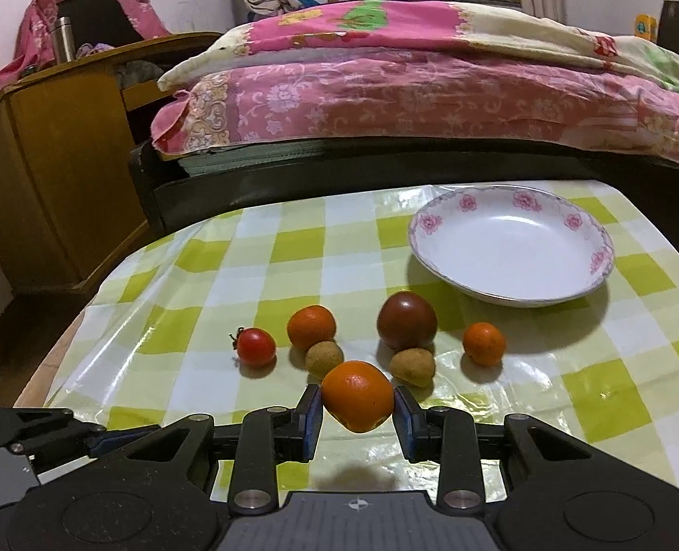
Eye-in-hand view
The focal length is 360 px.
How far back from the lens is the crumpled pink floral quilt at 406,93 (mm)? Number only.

377

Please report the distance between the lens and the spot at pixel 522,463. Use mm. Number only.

62

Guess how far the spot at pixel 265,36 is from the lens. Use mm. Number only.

469

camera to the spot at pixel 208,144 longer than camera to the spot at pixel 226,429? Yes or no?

Yes.

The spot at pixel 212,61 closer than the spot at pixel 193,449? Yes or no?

No.

